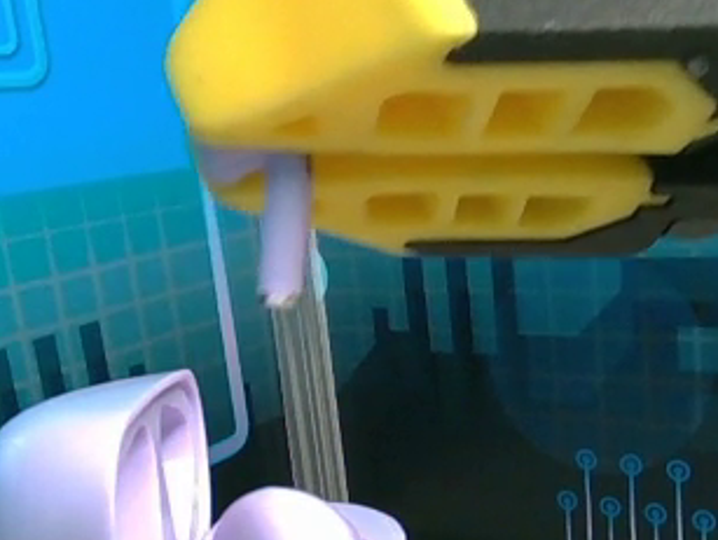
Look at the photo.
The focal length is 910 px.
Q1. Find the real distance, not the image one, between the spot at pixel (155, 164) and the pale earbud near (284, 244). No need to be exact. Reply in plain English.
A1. About 26 in.

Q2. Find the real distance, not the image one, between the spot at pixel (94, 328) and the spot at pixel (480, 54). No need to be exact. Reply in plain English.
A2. About 26 in.

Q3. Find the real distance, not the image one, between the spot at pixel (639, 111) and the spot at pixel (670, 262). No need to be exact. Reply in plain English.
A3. About 24 in.

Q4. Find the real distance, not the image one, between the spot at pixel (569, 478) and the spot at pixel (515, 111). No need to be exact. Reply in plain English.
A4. About 27 in.

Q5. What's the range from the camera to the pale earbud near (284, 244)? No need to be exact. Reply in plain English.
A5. I'd say 4 in.

